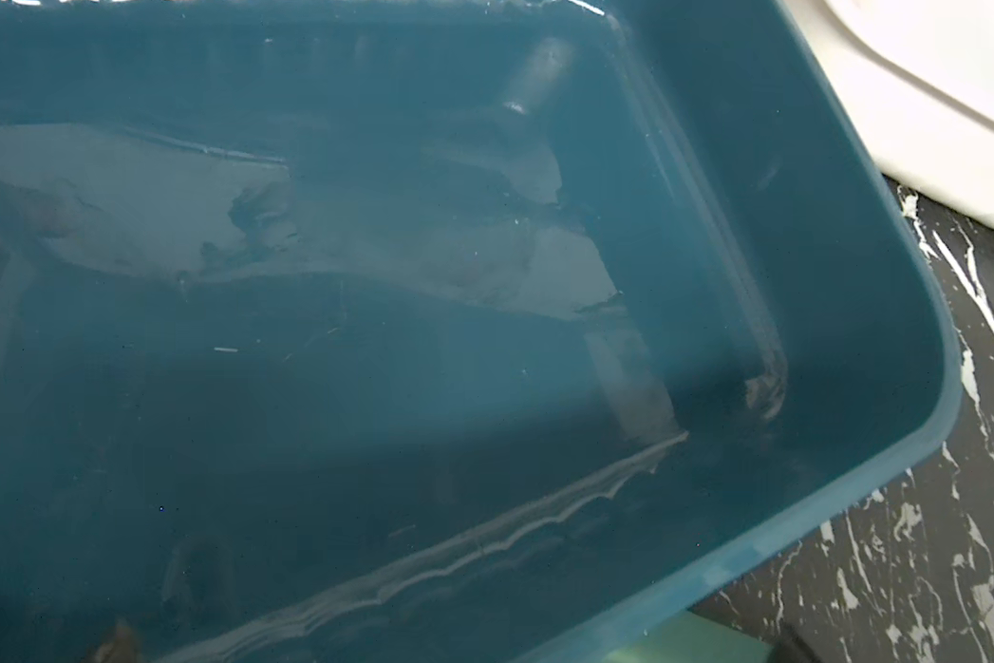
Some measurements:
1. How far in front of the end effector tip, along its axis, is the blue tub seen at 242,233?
Around 135 mm to go.
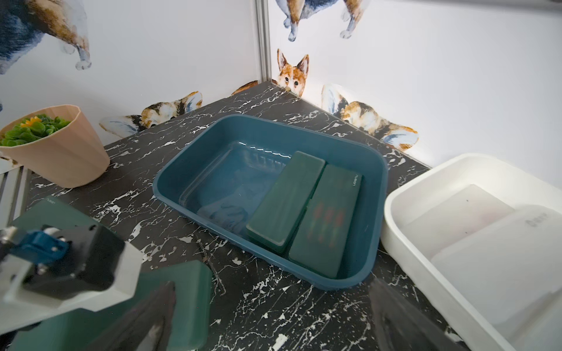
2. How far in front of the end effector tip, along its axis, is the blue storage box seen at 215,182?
Around 301 mm to go.
